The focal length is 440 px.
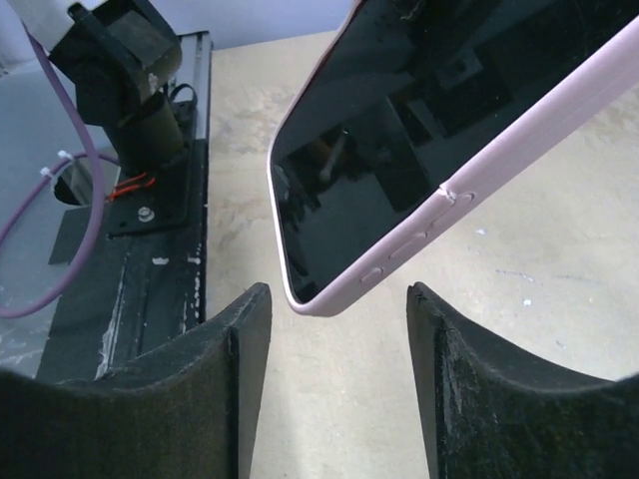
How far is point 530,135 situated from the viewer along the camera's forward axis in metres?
0.075

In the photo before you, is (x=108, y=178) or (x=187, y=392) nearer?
(x=187, y=392)

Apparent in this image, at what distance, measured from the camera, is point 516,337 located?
0.925ft

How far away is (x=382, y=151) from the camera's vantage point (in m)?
0.105

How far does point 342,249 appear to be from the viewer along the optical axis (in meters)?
0.112

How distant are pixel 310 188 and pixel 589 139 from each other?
386mm

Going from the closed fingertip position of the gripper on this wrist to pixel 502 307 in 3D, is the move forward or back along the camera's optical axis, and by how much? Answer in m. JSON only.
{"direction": "forward", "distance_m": 0.148}

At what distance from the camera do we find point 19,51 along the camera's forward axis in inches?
24.14

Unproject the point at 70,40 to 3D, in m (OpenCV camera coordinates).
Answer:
(-0.180, -0.144, 0.323)

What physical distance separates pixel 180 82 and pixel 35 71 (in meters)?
0.219

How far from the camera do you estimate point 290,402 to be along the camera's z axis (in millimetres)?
274

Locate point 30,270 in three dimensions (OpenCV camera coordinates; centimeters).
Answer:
(-23.9, 2.6, 36.9)

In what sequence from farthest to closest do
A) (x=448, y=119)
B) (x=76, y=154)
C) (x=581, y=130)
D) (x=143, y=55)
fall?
(x=76, y=154) → (x=581, y=130) → (x=143, y=55) → (x=448, y=119)

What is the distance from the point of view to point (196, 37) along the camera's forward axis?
640 millimetres

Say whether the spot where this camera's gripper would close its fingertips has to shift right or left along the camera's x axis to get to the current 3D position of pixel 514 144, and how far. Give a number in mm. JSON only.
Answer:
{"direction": "right", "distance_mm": 28}

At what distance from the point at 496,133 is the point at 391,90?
0.036m

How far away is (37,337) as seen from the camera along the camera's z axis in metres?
0.323

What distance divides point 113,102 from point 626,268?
41.1 centimetres

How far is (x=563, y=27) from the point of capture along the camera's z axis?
72 millimetres

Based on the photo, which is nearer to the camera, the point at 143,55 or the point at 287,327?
the point at 287,327

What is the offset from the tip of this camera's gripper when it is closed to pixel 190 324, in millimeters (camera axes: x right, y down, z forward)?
(-101, 45, 171)

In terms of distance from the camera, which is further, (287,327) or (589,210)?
(589,210)

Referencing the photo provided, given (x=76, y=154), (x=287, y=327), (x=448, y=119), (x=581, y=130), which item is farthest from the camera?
(x=76, y=154)

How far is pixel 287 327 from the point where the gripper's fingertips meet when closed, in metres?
0.171

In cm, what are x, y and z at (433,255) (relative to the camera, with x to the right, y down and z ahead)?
(9.0, 1.3, 33.6)

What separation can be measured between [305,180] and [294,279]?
0.031 metres
